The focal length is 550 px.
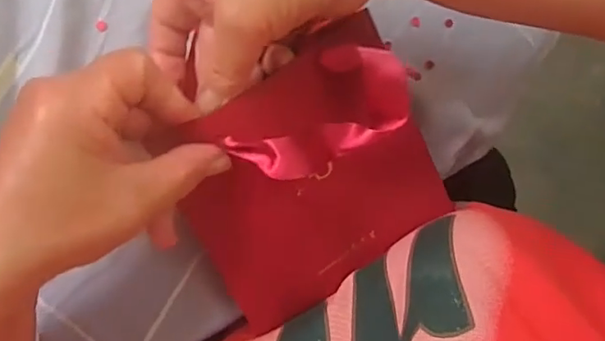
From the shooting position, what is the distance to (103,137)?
218 mm

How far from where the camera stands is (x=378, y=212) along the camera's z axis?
12.65 inches

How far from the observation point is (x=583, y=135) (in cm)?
131.7

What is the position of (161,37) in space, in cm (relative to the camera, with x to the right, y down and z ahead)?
(-7.0, -6.6, 27.6)

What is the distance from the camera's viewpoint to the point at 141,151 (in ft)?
0.865

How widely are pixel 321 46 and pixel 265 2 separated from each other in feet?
0.203

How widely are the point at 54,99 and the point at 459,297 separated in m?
0.193

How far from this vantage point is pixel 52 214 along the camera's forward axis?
0.693 ft

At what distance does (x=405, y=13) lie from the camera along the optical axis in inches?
13.27

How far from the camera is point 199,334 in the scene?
1.066 ft

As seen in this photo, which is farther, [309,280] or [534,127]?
[534,127]

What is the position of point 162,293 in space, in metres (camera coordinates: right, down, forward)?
(-0.082, 0.072, 0.323)

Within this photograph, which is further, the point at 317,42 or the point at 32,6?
the point at 32,6

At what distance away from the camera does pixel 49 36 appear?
0.309m

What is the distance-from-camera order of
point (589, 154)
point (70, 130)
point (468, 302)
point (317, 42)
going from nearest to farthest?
1. point (70, 130)
2. point (468, 302)
3. point (317, 42)
4. point (589, 154)

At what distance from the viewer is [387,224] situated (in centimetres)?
32.4

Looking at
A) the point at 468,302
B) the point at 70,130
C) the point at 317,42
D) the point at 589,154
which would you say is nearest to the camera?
the point at 70,130

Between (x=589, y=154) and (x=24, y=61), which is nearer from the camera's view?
(x=24, y=61)

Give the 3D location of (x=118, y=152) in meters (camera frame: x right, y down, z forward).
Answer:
(-0.076, -0.007, 0.227)

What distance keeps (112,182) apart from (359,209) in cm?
14.6

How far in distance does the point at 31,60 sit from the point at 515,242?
0.277m

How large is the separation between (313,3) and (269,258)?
140 mm

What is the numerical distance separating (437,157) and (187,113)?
0.161 metres
